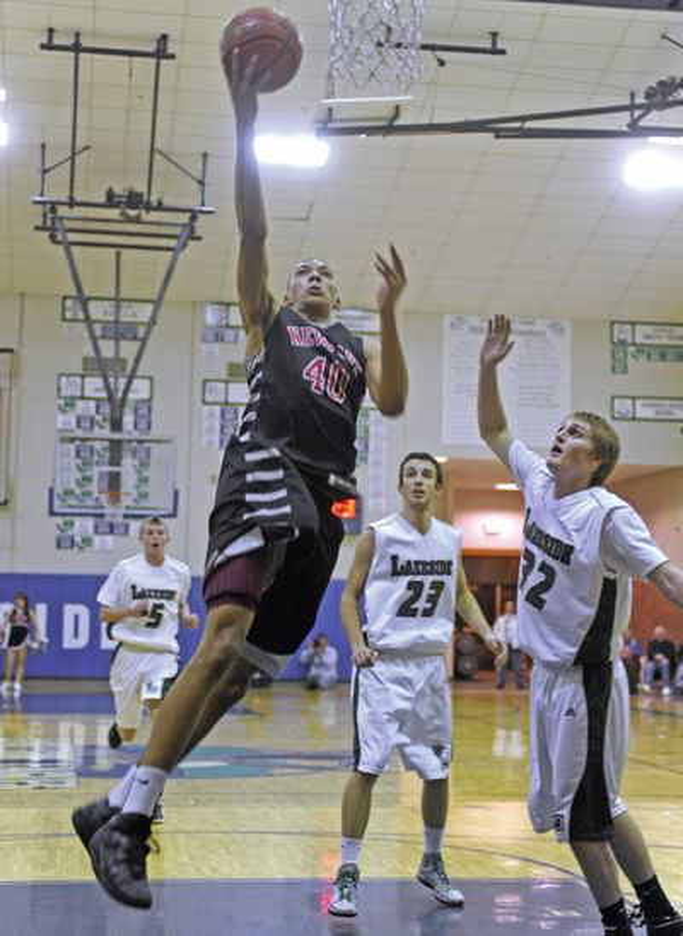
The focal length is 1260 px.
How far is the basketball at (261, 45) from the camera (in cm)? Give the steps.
Opposite edges: (262, 6), (262, 94)
Real size: about 30.1 cm
Apparent size = 94 - 6 = 88 px
Distance = focal length * real size / apparent size = 1260 * 30.1 / 88 = 431.0 cm
